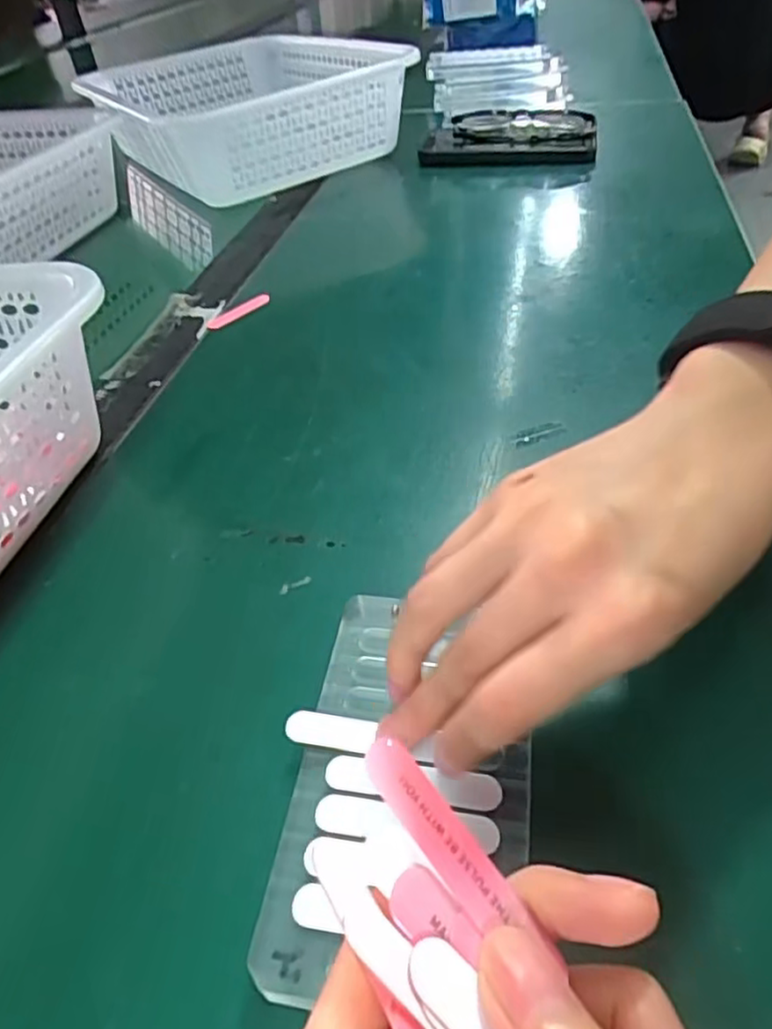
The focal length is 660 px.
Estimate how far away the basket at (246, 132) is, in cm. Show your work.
Endpoints: (112, 128), (420, 59)
True span ≈ 33.8 cm
Span in pixels = √((420 - 112)² + (128 - 59)²) = 316 px
Depth = focal length × true span / span in pixels = 660 × 33.8 / 316 = 70.6 cm
